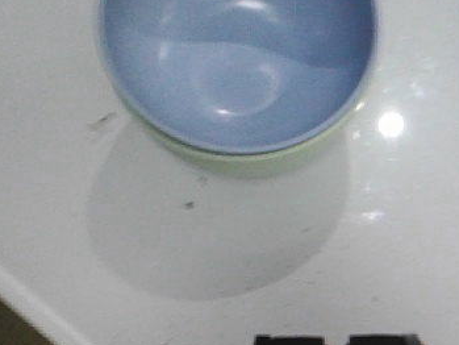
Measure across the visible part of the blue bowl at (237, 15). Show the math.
Real size ≈ 13.3 cm
Opposite edges: (99, 32), (374, 32)
Apparent size = 374 - 99 = 275 px
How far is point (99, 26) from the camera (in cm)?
30.4
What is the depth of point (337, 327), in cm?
32.8
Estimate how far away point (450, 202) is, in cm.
35.9
